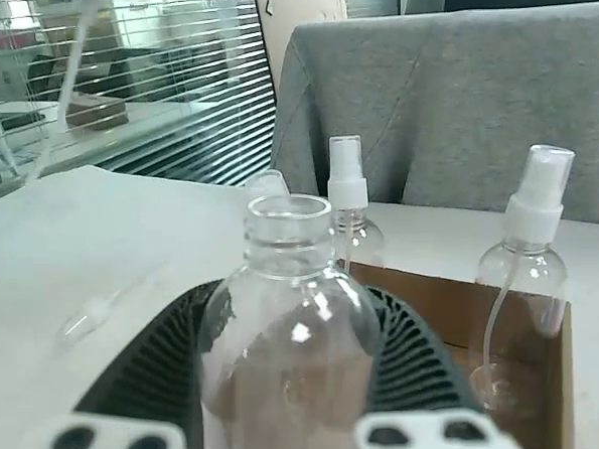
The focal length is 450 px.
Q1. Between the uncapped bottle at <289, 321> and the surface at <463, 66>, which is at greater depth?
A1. surface at <463, 66>

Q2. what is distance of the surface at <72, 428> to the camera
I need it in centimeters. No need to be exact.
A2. 8

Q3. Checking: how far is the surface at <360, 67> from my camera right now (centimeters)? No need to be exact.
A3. 50

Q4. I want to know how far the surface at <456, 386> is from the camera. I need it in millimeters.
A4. 87

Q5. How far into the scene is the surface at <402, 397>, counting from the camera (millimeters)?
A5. 88

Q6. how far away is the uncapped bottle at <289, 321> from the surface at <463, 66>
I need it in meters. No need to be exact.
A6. 0.43

